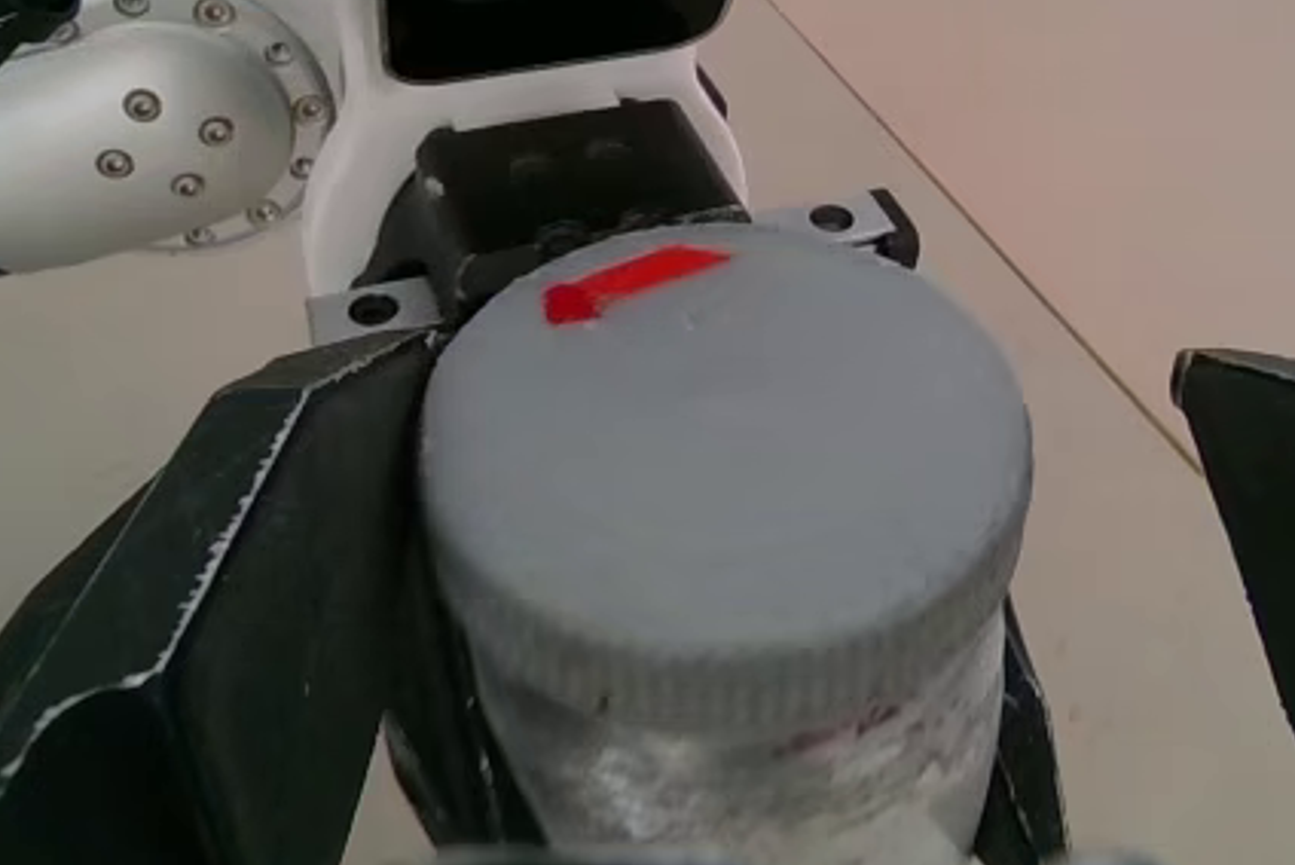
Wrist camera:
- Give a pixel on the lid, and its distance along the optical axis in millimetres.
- (722,456), 87mm
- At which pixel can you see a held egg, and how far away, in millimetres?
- I don't see a held egg.
